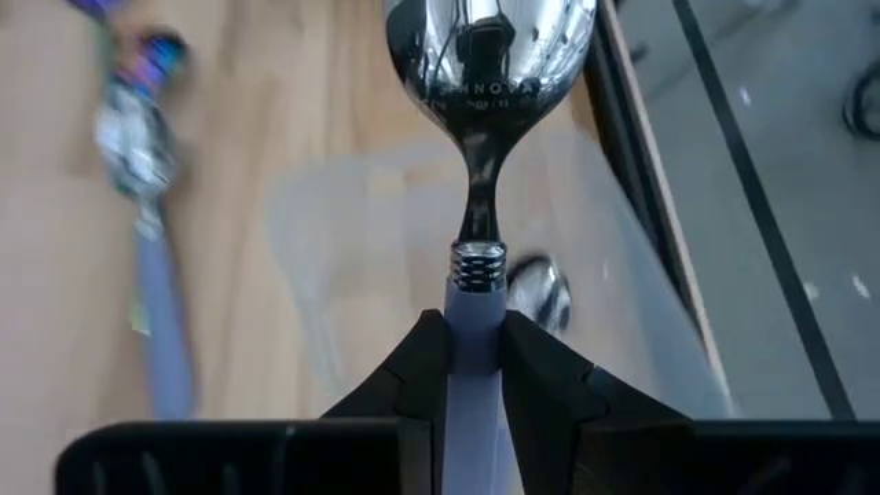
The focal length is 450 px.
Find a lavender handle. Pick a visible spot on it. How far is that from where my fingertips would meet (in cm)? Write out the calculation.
Where the fingertips would meet: at (479, 325), depth ≈ 10.9 cm
Lavender handle: at (160, 290), depth ≈ 21.2 cm
Forward = object depth - fingertip depth = 21.2 - 10.9 = 10.3 cm
Right of the fingertips ≈ -14.3 cm
Down from the fingertips ≈ 0.1 cm
Total distance = √(forward² + right² + down²) = √(10.3² + (-14.3)² + 0.1²) = 17.6 cm
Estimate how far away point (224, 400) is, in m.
0.206
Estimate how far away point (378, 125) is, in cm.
28.1
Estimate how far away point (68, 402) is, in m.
0.197
